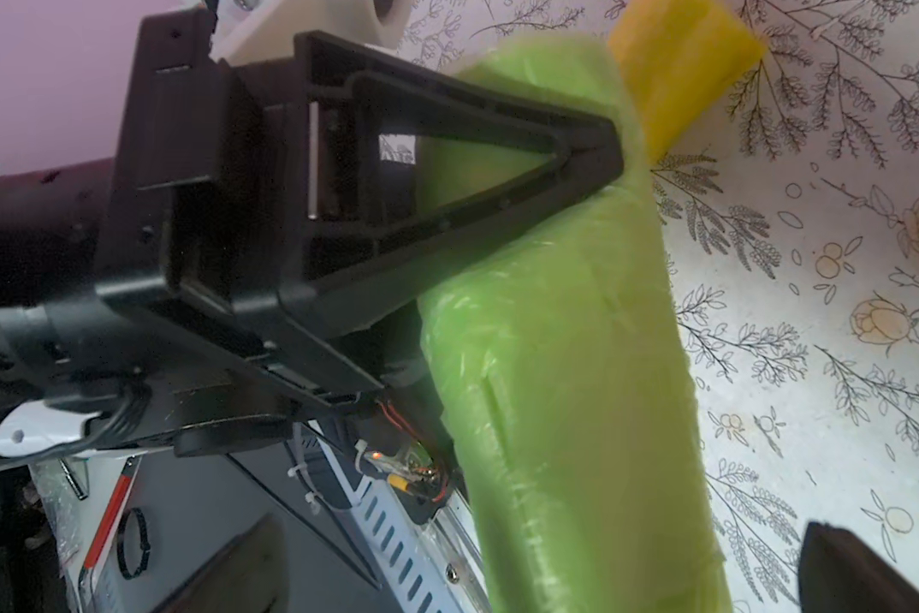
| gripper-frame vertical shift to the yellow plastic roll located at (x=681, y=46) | 0.05 m up. |
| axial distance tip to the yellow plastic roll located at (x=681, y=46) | 0.18 m. |
